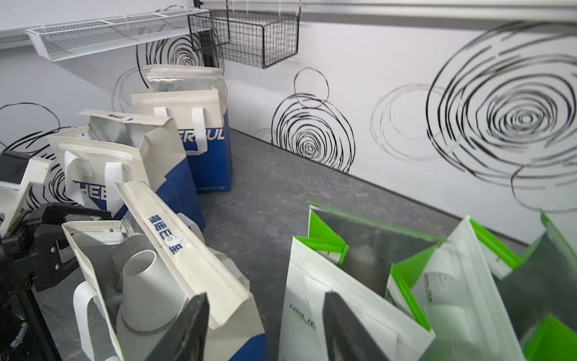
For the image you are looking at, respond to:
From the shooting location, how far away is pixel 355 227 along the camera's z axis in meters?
0.24

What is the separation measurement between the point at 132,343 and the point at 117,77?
681 millimetres

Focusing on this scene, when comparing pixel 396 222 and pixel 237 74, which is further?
pixel 237 74

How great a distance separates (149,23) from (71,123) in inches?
13.13

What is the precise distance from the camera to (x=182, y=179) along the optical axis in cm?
45.2

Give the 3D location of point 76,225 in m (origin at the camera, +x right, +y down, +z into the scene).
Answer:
(-0.222, 0.044, 0.233)

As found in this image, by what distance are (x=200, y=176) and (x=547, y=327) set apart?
2.016 feet

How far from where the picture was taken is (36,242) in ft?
0.82

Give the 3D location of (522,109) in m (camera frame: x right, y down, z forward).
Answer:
(0.457, -0.133, 0.512)

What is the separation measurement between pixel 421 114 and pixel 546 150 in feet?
0.75

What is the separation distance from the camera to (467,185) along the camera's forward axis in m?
0.63

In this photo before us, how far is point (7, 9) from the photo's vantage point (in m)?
0.42

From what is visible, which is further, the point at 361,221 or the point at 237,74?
the point at 237,74

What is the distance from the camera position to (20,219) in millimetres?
276

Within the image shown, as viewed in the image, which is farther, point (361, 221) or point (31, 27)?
point (31, 27)

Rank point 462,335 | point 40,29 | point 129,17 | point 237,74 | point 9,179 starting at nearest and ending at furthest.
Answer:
point 462,335
point 9,179
point 40,29
point 129,17
point 237,74

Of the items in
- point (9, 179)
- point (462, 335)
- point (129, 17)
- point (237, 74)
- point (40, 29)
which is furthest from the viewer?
point (237, 74)

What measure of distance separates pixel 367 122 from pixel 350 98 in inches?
3.07

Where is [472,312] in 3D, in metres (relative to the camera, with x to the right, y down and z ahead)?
(0.148, 0.099, 0.215)

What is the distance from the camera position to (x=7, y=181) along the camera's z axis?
0.25 metres

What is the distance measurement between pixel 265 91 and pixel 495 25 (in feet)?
1.94

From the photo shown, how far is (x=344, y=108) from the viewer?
2.320ft

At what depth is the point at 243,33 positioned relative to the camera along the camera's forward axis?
0.72 m
